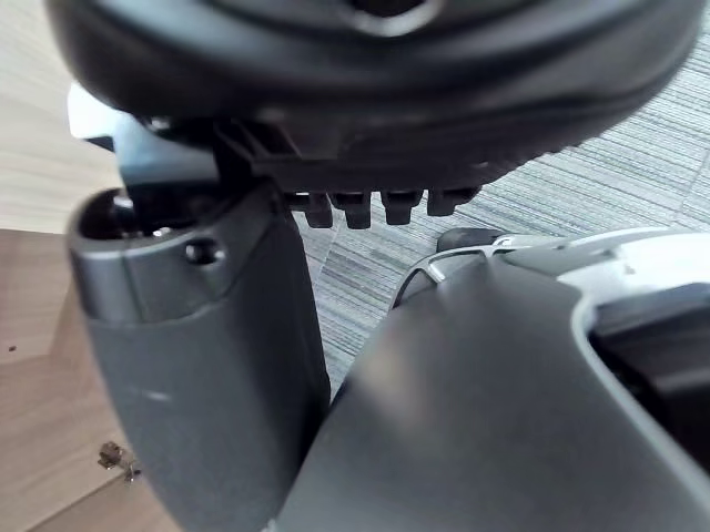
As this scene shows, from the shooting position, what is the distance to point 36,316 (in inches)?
24.87

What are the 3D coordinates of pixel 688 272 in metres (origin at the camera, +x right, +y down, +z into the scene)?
(0.089, 0.000, 0.090)

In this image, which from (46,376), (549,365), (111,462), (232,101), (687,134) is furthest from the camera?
(46,376)

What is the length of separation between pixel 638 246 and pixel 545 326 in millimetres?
57

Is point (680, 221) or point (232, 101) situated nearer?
point (232, 101)

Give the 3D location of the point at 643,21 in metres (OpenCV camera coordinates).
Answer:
(0.036, -0.031, 0.041)

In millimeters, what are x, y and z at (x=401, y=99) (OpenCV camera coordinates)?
(5, -23, 45)

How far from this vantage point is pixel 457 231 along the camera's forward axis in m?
0.566

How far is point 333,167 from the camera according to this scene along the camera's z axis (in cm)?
6.8

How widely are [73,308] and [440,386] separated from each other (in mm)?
844

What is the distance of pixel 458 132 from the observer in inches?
2.06

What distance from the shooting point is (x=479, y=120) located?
0.050 metres

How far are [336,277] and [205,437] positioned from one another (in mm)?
569

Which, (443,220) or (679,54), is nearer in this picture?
(679,54)

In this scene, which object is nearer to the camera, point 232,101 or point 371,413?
point 232,101

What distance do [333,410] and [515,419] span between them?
3.8 centimetres

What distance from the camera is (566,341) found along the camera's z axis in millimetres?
69

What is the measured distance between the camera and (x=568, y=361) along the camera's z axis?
0.214 feet

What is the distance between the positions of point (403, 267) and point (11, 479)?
25.73 inches

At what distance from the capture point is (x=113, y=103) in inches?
1.80

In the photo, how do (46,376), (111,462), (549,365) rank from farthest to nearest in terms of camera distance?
(46,376) → (111,462) → (549,365)

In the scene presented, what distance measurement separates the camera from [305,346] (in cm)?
6.7

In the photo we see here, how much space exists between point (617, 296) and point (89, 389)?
0.852 meters
